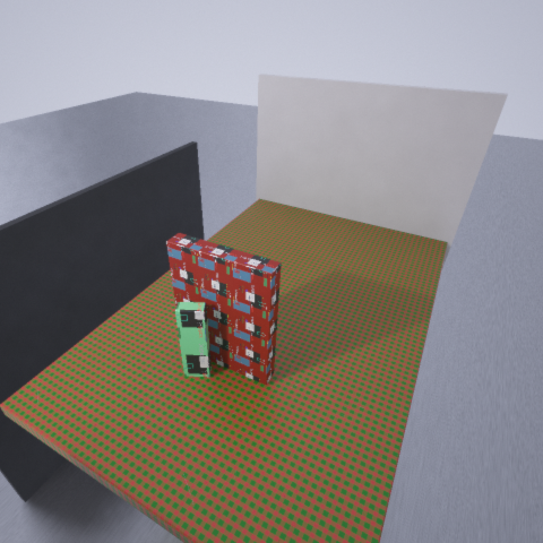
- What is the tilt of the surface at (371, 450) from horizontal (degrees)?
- 0 deg
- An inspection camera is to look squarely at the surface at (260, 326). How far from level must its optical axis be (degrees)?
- 0 deg
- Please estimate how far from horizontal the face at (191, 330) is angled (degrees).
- 90 deg
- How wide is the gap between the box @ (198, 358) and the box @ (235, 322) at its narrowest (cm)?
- 1.1 centimeters
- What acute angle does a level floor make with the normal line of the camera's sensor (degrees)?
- 35 deg
